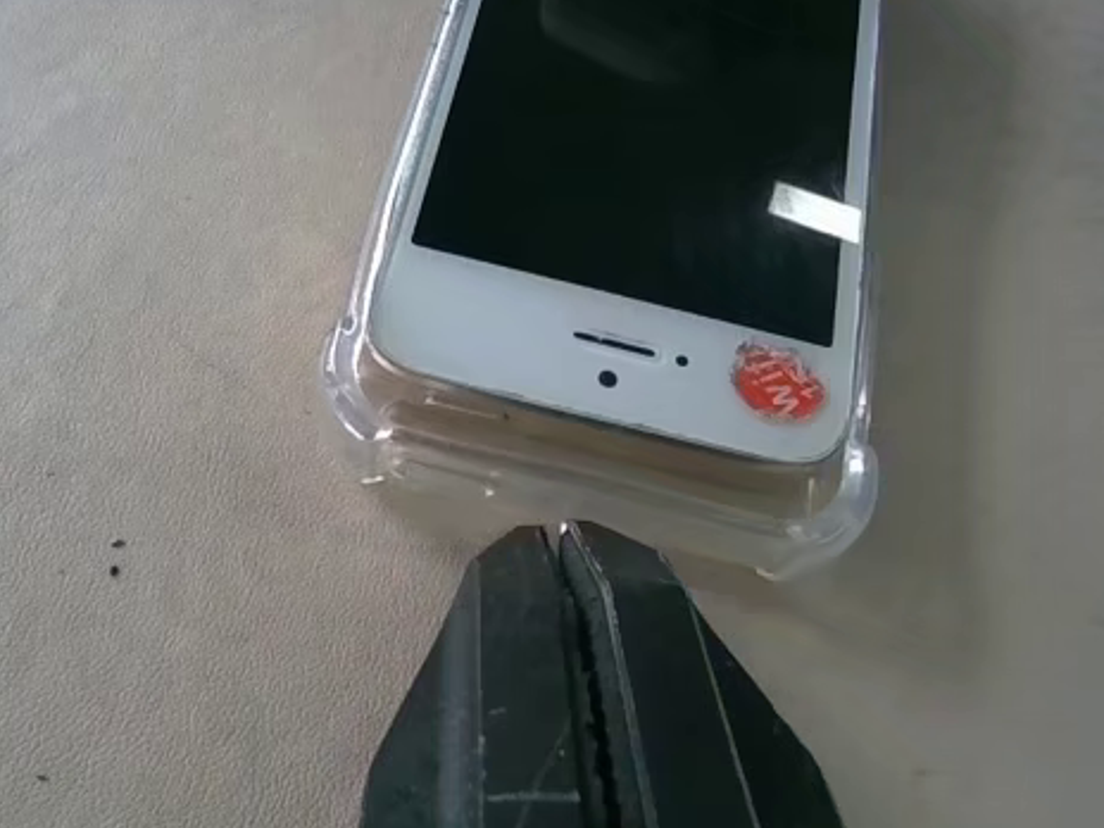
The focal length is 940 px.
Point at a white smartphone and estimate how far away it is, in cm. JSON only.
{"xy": [624, 248], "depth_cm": 10.9}
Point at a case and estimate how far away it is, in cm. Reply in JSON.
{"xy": [481, 462], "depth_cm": 10.4}
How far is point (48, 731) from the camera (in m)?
0.096
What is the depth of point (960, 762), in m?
0.102
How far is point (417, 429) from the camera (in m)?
0.102
